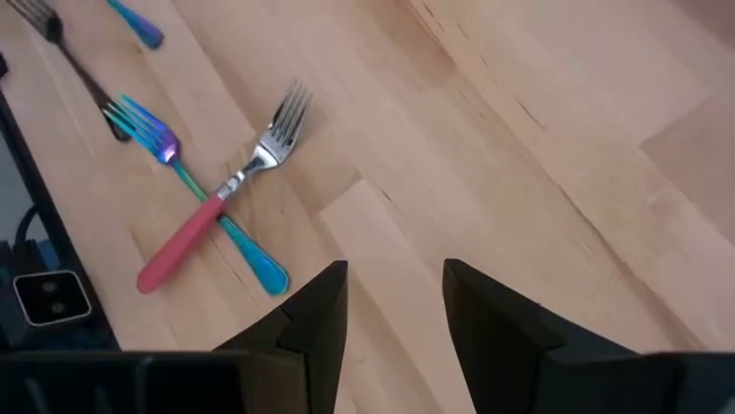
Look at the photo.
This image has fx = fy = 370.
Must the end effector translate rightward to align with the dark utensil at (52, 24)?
No
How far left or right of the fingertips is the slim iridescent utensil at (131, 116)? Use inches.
Left 7.9 inches
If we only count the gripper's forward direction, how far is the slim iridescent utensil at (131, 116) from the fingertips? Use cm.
21.0 centimeters
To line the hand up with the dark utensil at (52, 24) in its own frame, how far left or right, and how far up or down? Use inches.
Left 12.0 inches, up 3.8 inches
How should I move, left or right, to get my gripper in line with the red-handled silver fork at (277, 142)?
Left
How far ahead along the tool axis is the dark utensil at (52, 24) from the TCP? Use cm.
28.6 centimeters
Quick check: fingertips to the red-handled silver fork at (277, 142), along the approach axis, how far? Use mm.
167 millimeters
